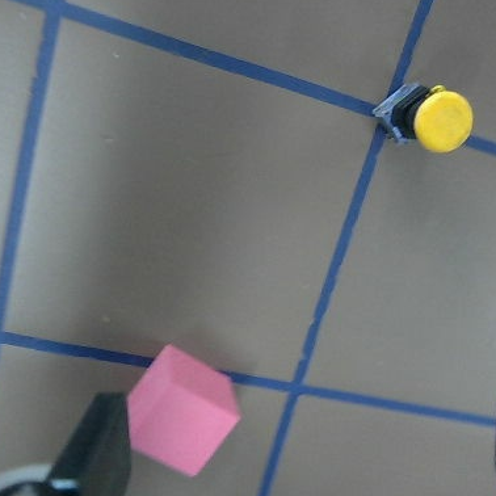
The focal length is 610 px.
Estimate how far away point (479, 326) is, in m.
0.53
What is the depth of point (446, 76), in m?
0.45
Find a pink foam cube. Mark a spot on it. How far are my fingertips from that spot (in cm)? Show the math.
Where the fingertips would meet: pixel (311, 401), depth ≈ 15.9 cm
Pink foam cube: pixel (183, 404), depth ≈ 43.5 cm
Forward = object depth − fingertip depth = 43.5 − 15.9 = 27.6 cm
Right of the fingertips ≈ -7.1 cm
Down from the fingertips ≈ 6.9 cm
Total distance = √(forward² + right² + down²) = √(27.6² + (-7.1)² + 6.9²) = 29.3 cm
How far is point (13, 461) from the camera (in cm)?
49.0
